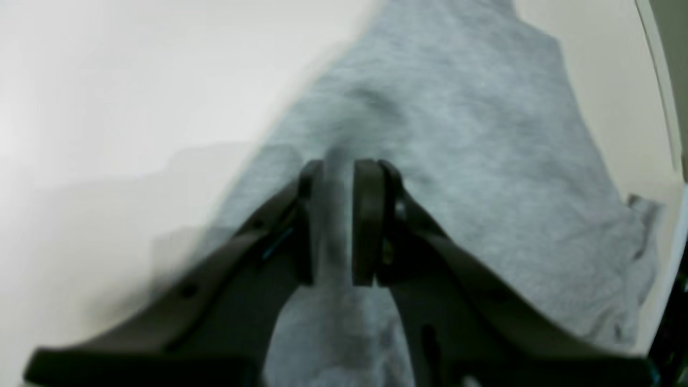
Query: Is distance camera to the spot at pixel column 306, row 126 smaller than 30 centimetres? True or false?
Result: true
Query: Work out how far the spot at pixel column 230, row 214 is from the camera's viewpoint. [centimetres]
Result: Roughly 15.7 centimetres.
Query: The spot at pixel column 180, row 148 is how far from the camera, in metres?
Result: I'd say 0.144 metres.
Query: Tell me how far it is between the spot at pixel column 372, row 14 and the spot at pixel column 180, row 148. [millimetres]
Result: Estimated: 138 millimetres.
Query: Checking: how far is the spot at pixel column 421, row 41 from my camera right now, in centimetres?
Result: The spot at pixel column 421, row 41 sits about 19.8 centimetres away.
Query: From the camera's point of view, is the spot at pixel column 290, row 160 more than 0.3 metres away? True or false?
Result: false
